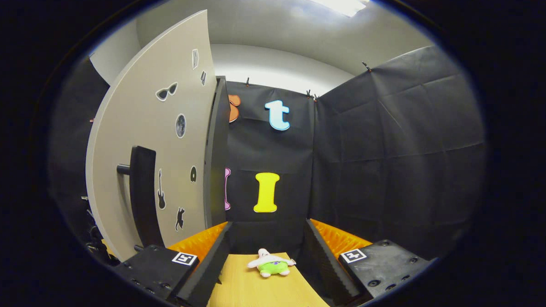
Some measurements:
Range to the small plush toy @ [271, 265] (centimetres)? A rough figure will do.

50 centimetres

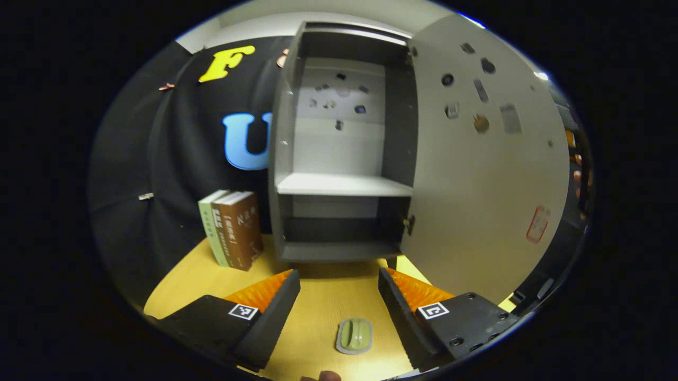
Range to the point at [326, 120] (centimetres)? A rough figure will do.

61 centimetres

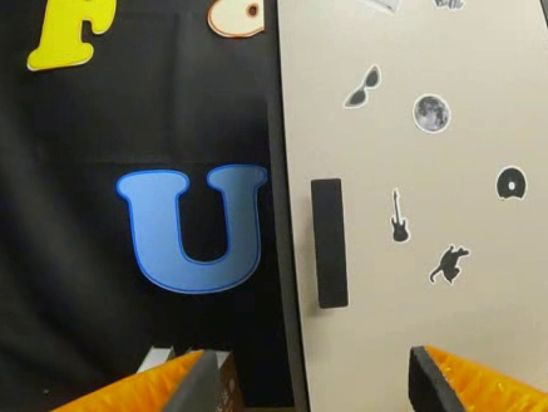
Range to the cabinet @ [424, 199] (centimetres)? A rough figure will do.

42 centimetres

